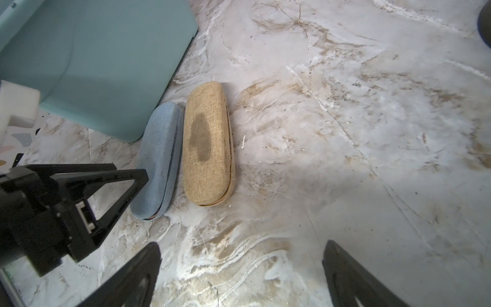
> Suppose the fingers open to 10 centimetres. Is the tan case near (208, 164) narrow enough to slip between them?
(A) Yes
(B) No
A
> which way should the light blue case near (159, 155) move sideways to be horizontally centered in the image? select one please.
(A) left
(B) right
B
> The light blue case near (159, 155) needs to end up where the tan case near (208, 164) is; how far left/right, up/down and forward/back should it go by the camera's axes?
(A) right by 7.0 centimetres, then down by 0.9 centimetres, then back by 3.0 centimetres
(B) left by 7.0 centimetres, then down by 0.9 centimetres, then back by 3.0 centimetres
A
